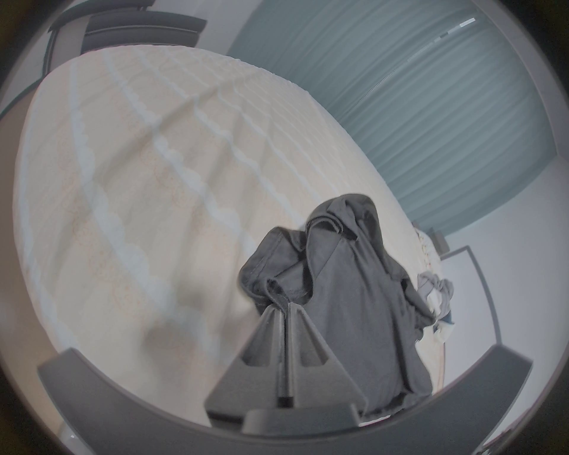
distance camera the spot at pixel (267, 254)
13.7 cm
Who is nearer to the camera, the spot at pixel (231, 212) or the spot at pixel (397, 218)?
the spot at pixel (231, 212)
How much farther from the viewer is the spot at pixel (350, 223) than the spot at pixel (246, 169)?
4.0 cm
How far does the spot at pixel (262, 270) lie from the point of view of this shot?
12.7 cm
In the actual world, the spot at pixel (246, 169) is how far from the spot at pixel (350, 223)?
15.6 cm
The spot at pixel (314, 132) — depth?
41.1 cm
